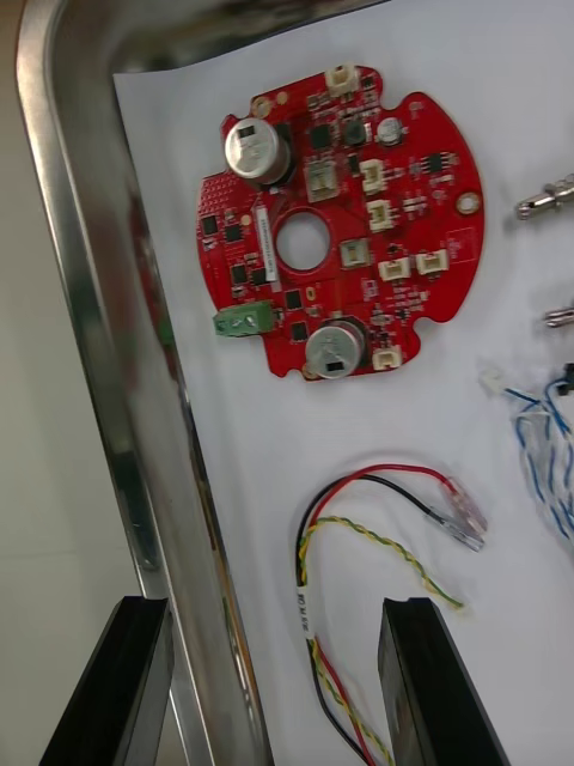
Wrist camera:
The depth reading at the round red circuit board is 14.5 cm.
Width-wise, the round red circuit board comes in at 9.0 cm.
